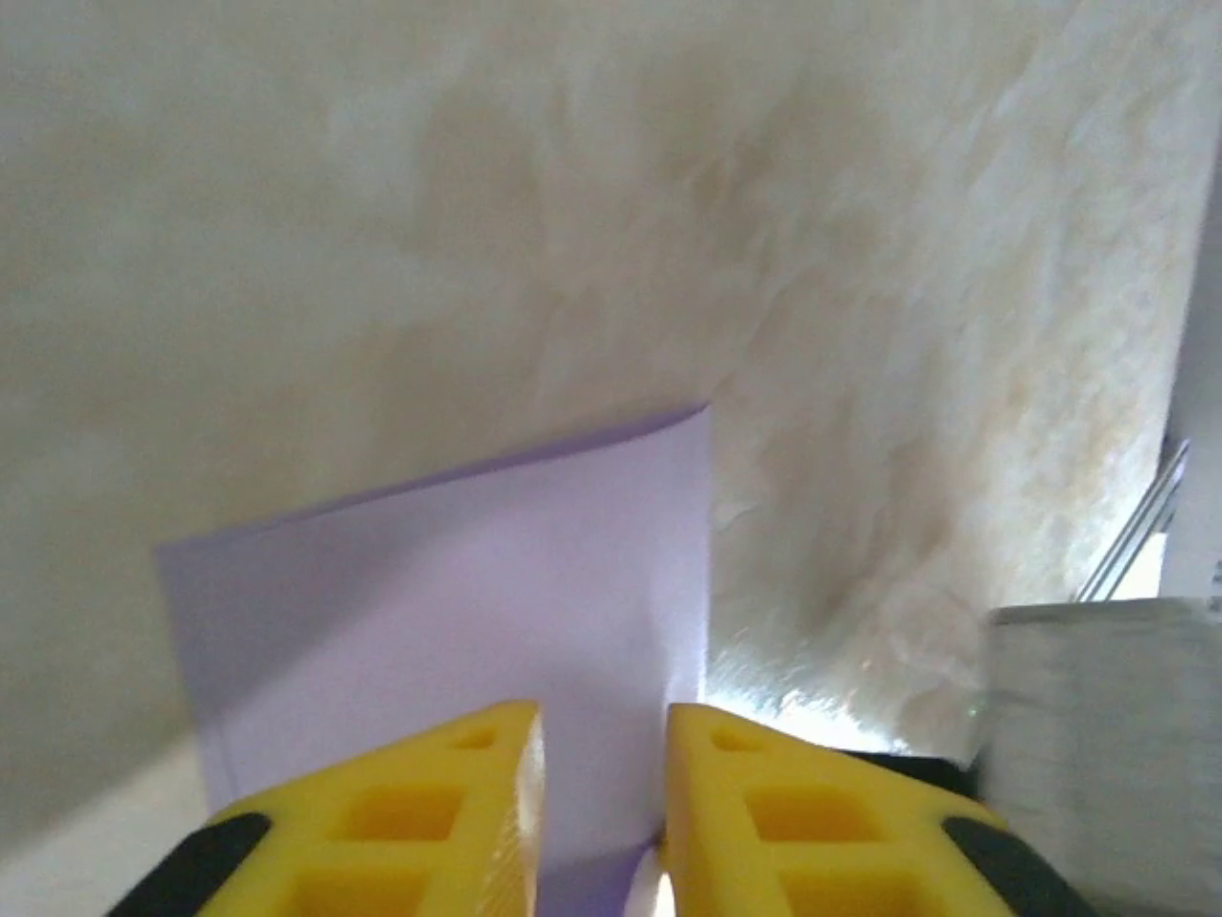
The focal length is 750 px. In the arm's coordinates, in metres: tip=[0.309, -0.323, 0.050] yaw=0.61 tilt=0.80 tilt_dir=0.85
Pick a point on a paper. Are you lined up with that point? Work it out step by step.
Paper: pixel (459, 591)
Spot straight below the gripper: (444, 638)
Gap right in the picture ~ 0.002 m
Gap up in the picture ~ 0.007 m
Picture right, in the arm's axes = (cos(yaw), sin(yaw)) = (cos(0.61), sin(0.61)) = (0.820, 0.573)
Picture up, in the arm's axes = (-sin(yaw), cos(yaw)) = (-0.573, 0.820)
Move = gap right * picture right + gap up * picture up = 0.002 * (0.820, 0.573) + 0.007 * (-0.573, 0.820) = (-0.002, 0.007) m
Goal = tip + move = (0.309, -0.323) + (-0.002, 0.007) = (0.307, -0.316) m
Distance to move = sqrt((-0.002)**2 + 0.007**2) = 0.007 m
Lined up (within 0.02 m)? 0.007 < 0.02, so yes
